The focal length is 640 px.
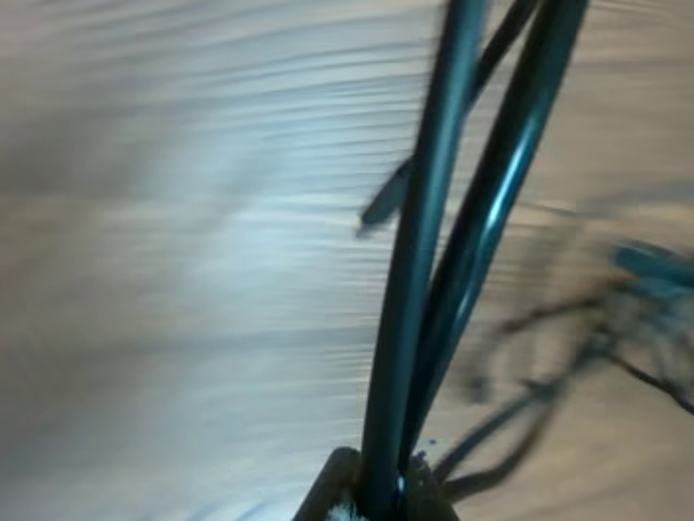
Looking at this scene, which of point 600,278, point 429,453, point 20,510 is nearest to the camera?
point 20,510

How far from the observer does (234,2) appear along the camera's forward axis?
32.9 cm

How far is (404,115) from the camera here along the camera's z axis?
35.9 centimetres

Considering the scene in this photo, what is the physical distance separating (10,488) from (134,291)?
0.357 ft

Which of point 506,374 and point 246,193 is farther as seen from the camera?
point 506,374

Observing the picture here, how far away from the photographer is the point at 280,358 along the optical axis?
34.7cm

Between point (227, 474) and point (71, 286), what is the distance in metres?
0.125

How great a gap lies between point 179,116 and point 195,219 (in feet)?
0.169

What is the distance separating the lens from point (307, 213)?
34.7cm

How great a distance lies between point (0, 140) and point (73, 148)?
0.101 feet

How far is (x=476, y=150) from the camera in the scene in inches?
14.16

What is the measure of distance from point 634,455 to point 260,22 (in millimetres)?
362

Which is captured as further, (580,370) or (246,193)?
(580,370)

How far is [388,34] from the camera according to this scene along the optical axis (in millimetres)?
353

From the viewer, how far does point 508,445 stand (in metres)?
0.393

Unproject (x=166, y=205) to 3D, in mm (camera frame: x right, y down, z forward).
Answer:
(-90, -28, 326)

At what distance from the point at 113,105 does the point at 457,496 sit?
0.291m

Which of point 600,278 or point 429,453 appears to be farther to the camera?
point 600,278

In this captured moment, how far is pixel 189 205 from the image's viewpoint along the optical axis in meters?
0.329

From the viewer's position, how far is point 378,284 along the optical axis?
1.183ft

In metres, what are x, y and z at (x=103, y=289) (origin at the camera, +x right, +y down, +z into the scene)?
(-0.119, 0.014, 0.320)

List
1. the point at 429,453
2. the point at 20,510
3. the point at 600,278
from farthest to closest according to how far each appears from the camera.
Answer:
1. the point at 600,278
2. the point at 429,453
3. the point at 20,510

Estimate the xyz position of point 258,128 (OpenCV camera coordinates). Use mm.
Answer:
(-46, -69, 336)
